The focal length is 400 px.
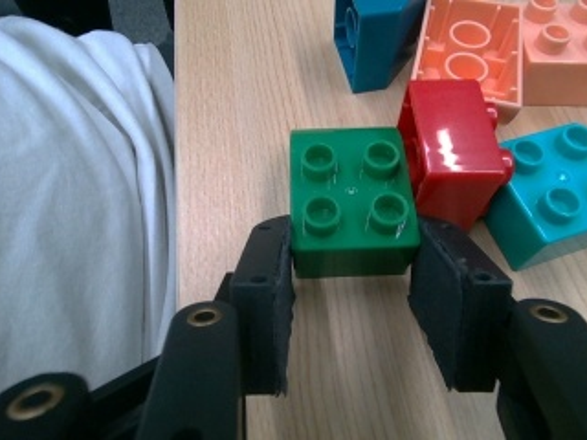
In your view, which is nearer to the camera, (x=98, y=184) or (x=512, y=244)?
(x=512, y=244)

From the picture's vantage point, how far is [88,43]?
0.827 ft

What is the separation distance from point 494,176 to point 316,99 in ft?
0.247

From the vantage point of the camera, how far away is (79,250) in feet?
0.429

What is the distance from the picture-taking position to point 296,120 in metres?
0.141

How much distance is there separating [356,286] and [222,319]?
0.187 feet

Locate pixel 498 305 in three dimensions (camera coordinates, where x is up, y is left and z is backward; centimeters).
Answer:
(-1.4, -3.3, -6.3)

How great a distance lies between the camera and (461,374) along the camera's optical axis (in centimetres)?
6.8

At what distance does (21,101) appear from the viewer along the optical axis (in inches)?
5.95

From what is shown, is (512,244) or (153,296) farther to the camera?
(153,296)

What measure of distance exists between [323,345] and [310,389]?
0.011m

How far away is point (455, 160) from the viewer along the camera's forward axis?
0.300 ft

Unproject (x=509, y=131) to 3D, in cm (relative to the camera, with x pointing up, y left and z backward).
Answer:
(3.1, -7.5, -13.3)

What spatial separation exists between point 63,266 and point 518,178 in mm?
133

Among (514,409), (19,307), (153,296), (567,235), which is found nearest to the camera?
(514,409)

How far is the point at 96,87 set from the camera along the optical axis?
0.195m

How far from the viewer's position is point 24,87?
160 millimetres

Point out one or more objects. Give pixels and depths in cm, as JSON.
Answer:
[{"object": "red brick", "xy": [450, 154], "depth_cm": 9.2}, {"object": "green brick", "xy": [351, 204], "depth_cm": 8.7}]
